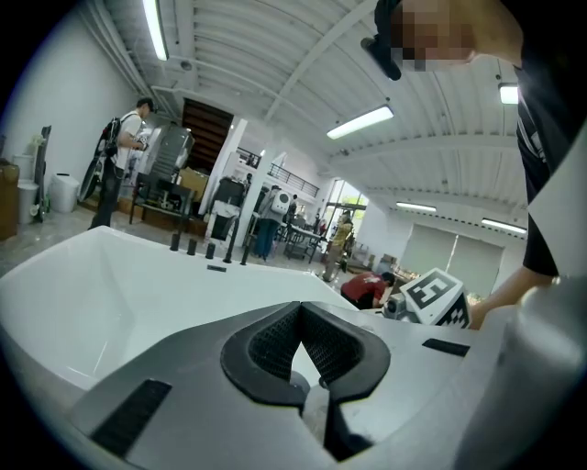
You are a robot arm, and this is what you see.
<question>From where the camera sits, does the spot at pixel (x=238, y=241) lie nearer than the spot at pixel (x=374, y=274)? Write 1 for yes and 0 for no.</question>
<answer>0</answer>
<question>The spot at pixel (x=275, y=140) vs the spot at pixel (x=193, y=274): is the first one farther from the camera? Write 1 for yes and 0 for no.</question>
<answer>1</answer>
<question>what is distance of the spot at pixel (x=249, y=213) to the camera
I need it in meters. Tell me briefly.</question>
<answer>Looks like 2.82 metres.</answer>
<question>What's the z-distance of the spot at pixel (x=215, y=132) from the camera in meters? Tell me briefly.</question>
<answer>Maybe 2.83 metres.</answer>
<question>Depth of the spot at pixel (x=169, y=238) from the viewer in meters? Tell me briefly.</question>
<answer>The spot at pixel (x=169, y=238) sits about 1.77 metres away.</answer>
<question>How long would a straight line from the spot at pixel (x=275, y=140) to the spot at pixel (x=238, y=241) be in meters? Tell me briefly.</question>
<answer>2.34 metres</answer>
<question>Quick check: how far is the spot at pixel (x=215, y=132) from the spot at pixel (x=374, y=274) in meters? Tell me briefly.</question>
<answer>I get 4.66 metres.</answer>
